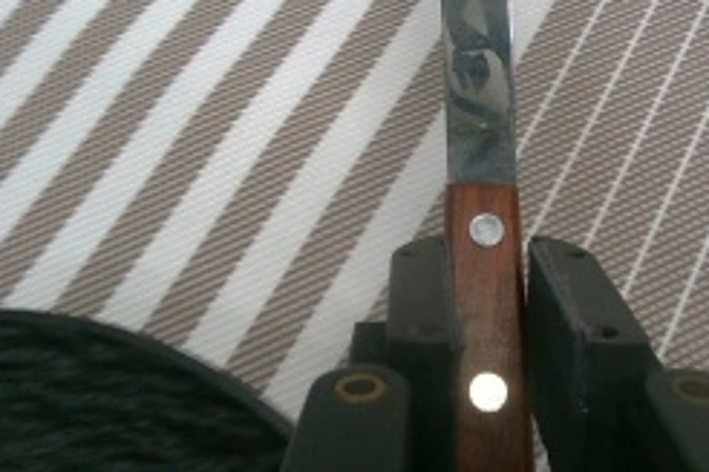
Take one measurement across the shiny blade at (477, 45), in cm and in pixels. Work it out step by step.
Real size ≈ 1.3 cm
Opposite edges: (446, 47), (512, 44)
Size in pixels = √((512 − 446)² + (47 − 44)²) = 66 px
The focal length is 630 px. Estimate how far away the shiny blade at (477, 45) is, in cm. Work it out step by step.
Depth = focal length × real size ÷ size in pixels = 630 × 1.3 ÷ 66 = 12.4 cm
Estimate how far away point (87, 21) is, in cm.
18.1
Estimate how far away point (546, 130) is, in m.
0.165
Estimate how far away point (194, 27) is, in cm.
17.9
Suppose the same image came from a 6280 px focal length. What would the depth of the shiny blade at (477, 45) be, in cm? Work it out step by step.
Depth = focal length × real size ÷ size in pixels = 6280 × 1.3 ÷ 66 = 123.7 cm
